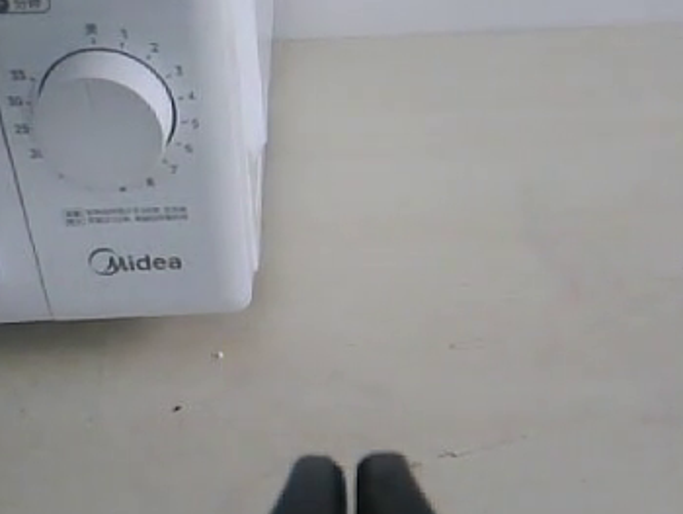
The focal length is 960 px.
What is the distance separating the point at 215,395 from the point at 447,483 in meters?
0.099

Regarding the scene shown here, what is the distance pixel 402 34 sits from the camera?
0.667 m

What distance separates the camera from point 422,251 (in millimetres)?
455

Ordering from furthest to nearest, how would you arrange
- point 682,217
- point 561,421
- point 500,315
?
point 682,217
point 500,315
point 561,421

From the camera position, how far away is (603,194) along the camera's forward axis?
19.43 inches

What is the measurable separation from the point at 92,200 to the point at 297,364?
10.4cm

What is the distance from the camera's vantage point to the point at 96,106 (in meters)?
0.315

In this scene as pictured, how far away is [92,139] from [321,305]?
0.453 ft

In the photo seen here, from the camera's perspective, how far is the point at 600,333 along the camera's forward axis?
0.403m

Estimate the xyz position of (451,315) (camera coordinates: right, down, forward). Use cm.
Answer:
(4.8, 2.5, 41.5)

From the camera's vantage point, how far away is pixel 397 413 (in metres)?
0.367

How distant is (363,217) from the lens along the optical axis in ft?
1.574

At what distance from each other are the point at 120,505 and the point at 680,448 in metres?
0.201

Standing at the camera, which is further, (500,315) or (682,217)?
(682,217)

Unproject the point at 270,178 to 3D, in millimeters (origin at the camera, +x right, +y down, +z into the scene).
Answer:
(-38, -42, 514)

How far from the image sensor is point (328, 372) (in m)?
0.387

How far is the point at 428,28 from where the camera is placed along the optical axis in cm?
66.5

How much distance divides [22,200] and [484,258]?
208mm

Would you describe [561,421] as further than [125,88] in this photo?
Yes

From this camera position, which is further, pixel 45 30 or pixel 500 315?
pixel 500 315

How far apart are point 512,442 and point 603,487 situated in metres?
0.036

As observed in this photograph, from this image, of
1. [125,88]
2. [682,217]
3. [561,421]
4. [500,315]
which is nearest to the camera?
[125,88]

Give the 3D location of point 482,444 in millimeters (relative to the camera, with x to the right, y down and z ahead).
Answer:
(52, 69, 353)
